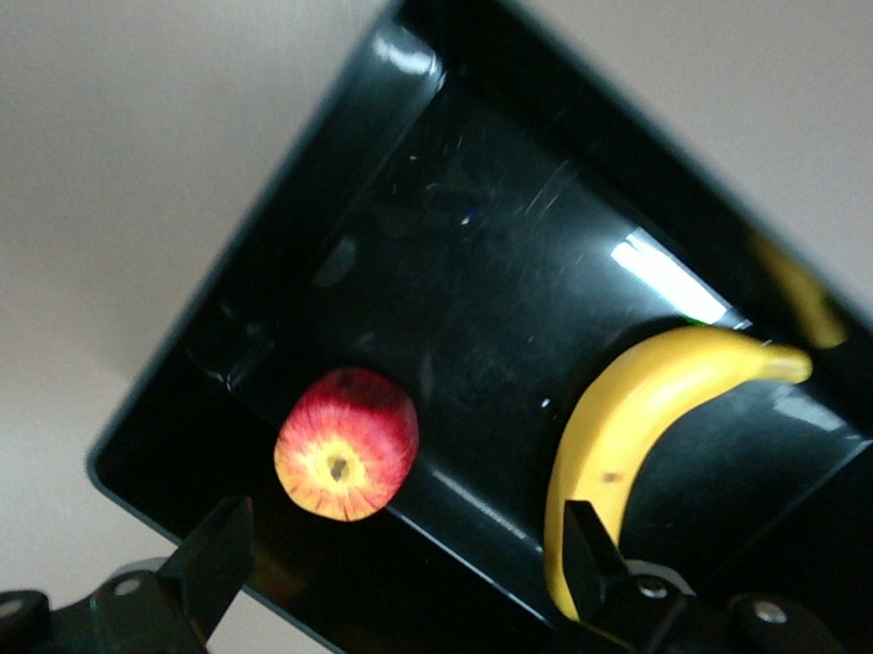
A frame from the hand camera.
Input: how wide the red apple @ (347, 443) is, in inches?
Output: Looks like 2.4in.
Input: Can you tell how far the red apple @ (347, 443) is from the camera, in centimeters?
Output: Close to 23.7cm.
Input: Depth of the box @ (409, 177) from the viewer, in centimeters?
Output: Somewhere near 26.9cm.
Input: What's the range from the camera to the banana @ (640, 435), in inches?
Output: The banana @ (640, 435) sits about 9.9in away.
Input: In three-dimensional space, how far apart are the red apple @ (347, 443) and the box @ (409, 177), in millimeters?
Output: Roughly 135mm in a straight line.
